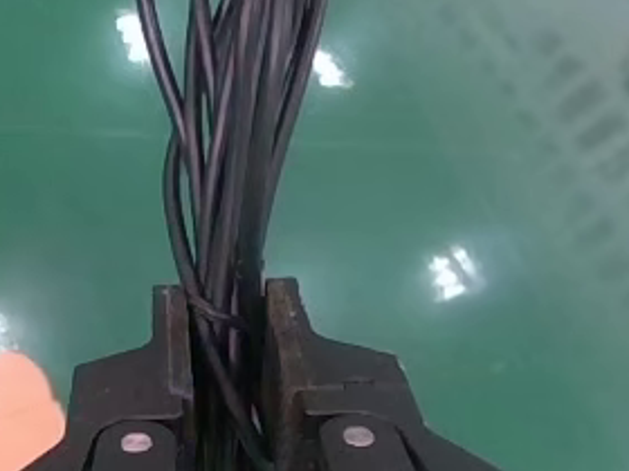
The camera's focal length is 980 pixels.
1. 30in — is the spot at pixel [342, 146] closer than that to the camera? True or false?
False.
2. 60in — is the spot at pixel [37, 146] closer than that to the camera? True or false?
True.
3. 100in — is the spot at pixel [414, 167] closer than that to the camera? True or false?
True.
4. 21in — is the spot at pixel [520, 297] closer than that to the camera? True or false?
False.
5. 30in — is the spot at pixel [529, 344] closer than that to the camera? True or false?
False.
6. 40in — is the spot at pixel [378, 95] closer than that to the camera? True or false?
False.
